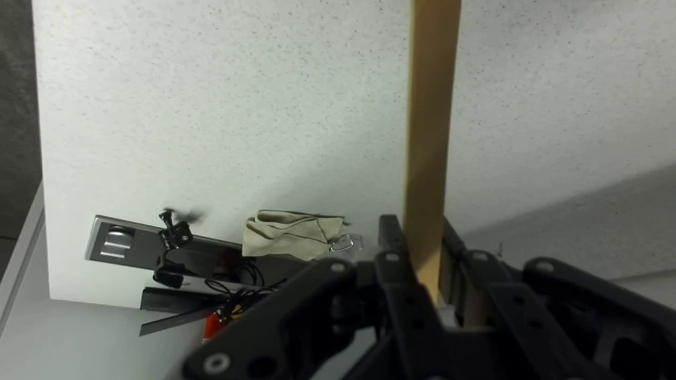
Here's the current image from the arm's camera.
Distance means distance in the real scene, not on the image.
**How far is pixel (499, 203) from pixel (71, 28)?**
50.7 cm

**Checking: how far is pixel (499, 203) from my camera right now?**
53.3 cm

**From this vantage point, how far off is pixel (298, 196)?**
53.6 cm

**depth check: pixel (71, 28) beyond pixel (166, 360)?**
No

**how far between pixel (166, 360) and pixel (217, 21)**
150.8 cm

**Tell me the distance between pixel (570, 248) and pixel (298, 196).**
37.2 cm

